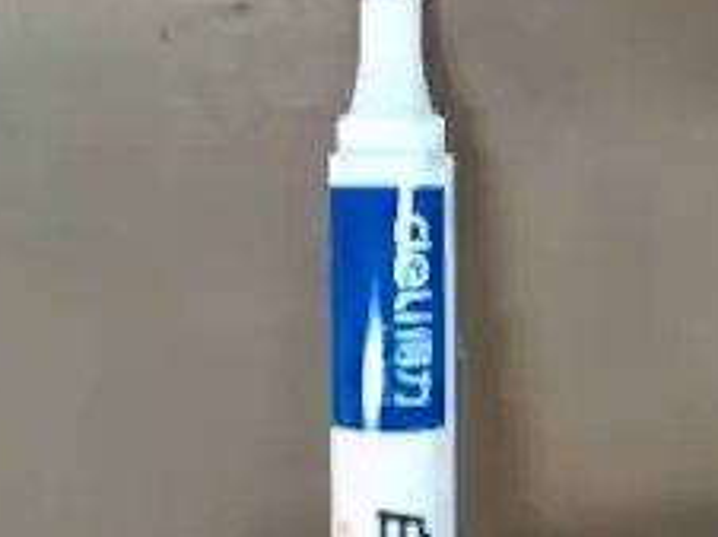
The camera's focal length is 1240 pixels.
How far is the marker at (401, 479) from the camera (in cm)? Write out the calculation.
Real span ~ 1.4 cm
Edges: (331, 480), (451, 479)
Span in pixels = sqrt((451 - 331)**2 + (480 - 479)**2) = 120 px
Depth = focal length * real span / span in pixels = 1240 * 1.4 / 120 = 14.5 cm
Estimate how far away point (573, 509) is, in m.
0.160
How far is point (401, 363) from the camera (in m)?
0.144
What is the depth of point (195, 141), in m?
0.156
